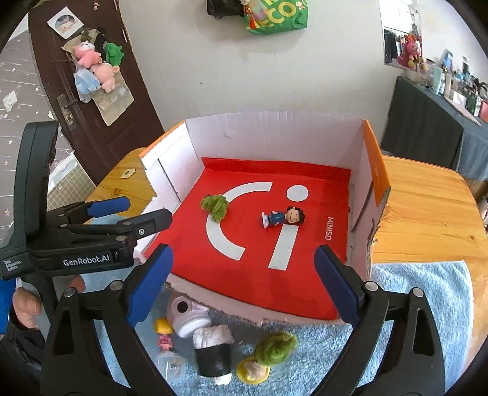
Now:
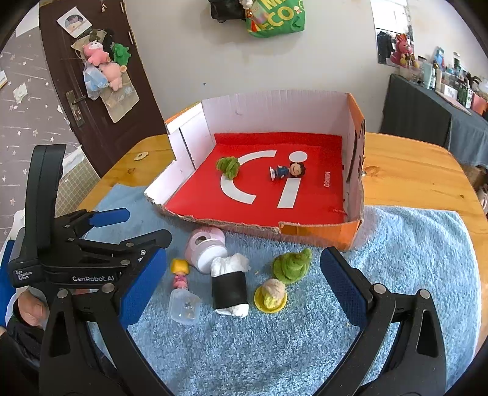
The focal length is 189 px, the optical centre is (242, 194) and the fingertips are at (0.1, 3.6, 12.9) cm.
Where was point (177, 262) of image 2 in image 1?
[159, 323]
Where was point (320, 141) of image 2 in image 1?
[325, 174]
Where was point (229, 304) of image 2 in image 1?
[212, 374]
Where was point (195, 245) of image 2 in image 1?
[176, 312]
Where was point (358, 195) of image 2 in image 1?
[364, 263]
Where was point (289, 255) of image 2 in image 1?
[273, 344]
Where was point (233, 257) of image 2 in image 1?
[215, 330]
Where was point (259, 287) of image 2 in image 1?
[241, 361]
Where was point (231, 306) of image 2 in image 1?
[213, 376]
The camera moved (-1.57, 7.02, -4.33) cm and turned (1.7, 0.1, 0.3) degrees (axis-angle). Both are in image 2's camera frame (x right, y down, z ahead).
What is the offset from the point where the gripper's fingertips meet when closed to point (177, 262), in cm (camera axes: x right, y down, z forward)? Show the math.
Same point in image 1: (159, 323)
Lens distortion: too large to triangulate
Depth by eye ≈ 19.5 cm
Right of the camera ≈ -7.4 cm
Down from the camera ≈ 7.8 cm
Offset = (right, down, depth) - fingertips = (-7.4, 7.8, 19.5) - (0.1, 3.6, 12.9) = (-7.5, 4.2, 6.6) cm
Is that point where the fingertips would close? no
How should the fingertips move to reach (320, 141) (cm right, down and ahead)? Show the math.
Same point in image 1: (325, 174)
Lens distortion: too large to triangulate
Depth by eye ≈ 30.5 cm
Right of the camera ≈ 13.8 cm
Down from the camera ≈ -9.4 cm
Offset = (right, down, depth) - fingertips = (13.8, -9.4, 30.5) - (0.1, 3.6, 12.9) = (13.7, -13.0, 17.6) cm
Is that point where the fingertips would close? no
